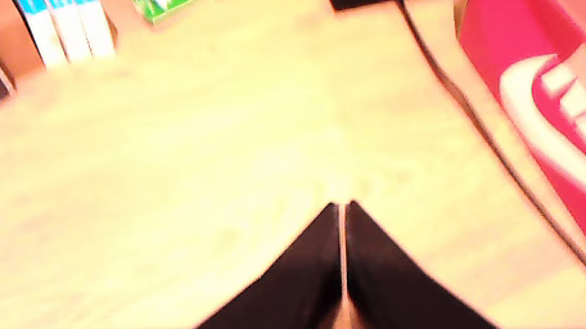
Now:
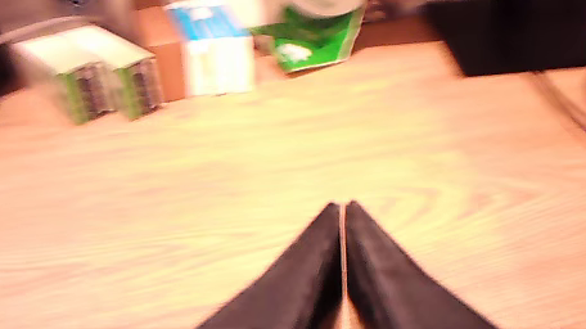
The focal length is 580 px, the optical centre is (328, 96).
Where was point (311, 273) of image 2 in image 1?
on the gripper
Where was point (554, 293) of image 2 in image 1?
hidden
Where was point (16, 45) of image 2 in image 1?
out of view
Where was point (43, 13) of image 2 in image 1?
out of view
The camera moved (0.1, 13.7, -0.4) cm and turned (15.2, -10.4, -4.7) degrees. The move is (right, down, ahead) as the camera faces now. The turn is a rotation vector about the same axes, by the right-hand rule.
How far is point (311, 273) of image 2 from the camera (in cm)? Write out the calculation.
In image 1: it moves with the camera, so can't triangulate
Depth by eye ~ 9.7 cm
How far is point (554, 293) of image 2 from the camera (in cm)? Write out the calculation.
In image 1: hidden, so can't triangulate
Depth by eye ~ 28.8 cm
